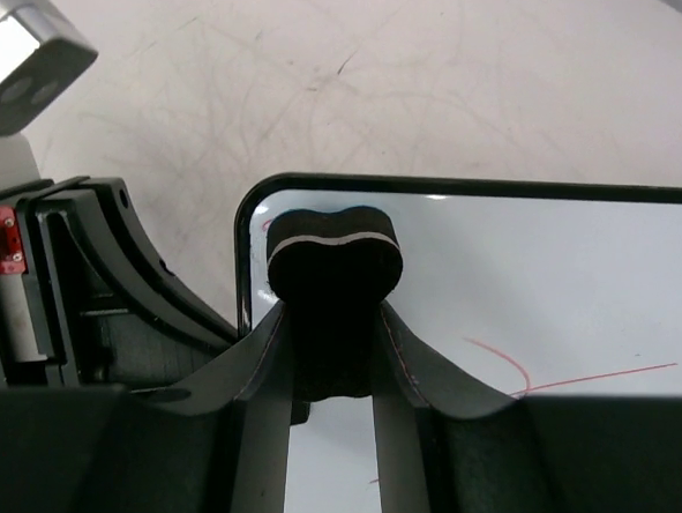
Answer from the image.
Estimate the true distance between point 641,335 and the black bone-shaped foam eraser @ 335,259.
=> 14.8 cm
How do the whiteboard @ 542,265 and the black bone-shaped foam eraser @ 335,259 compare, which is closer to the camera?
=> the black bone-shaped foam eraser
What is the distance between the camera and point 665,455?
=> 3.2 cm
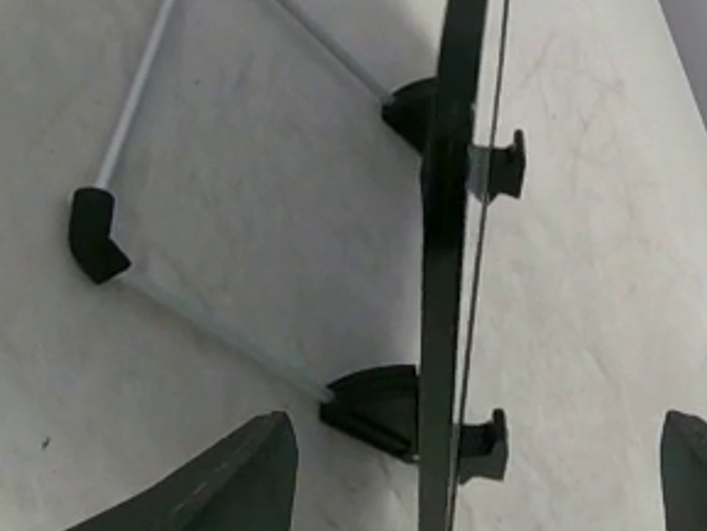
Estimate the true distance between point 321,253 and point 353,282.
=> 1.7 cm
How do point 69,289 and point 321,253 compare, which is closer to the camera?
=> point 69,289
What is the distance between the camera and point 546,13?
=> 61.5 cm
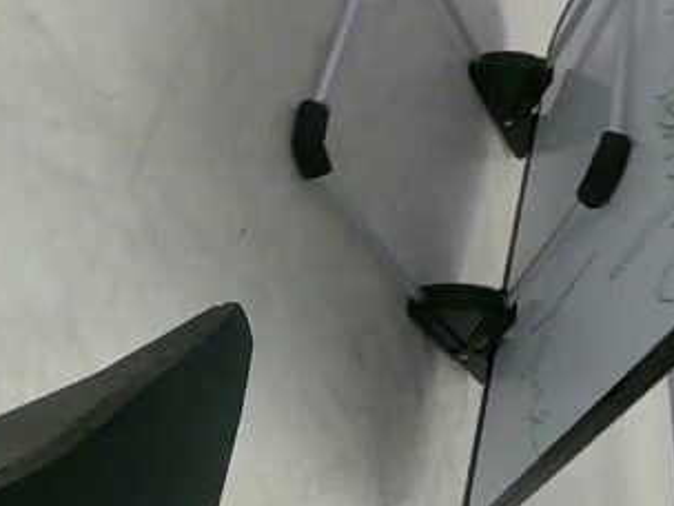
Estimate the true distance between point 315,471 and point 519,400.
=> 7.0 cm
How do point 187,114 and point 519,400 compare, which is closer to the camera?
=> point 187,114
What is the distance between the camera and point 626,72?
=> 29.3 cm
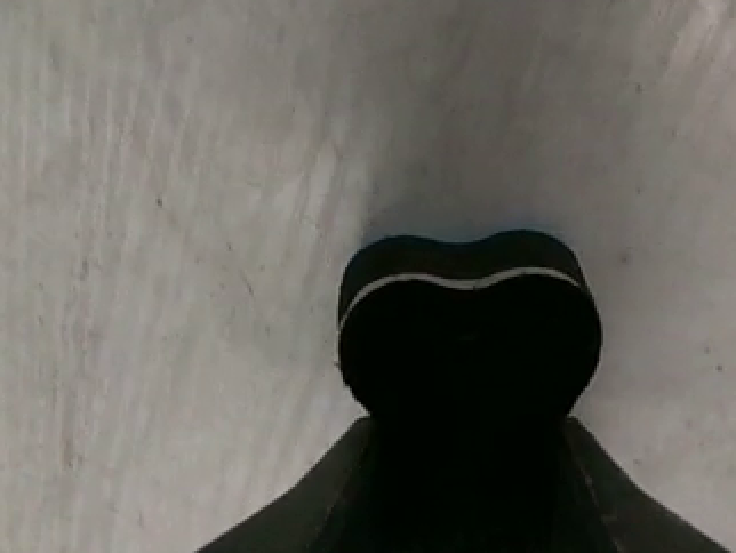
Estimate the true distance between point 97,236 and the small black eraser @ 465,325.
=> 7.0 cm
How do point 97,236 and the small black eraser @ 465,325 compare, which is closer to the camera?
=> the small black eraser @ 465,325
What is the distance between the camera and point 56,204?
=> 16.0 cm
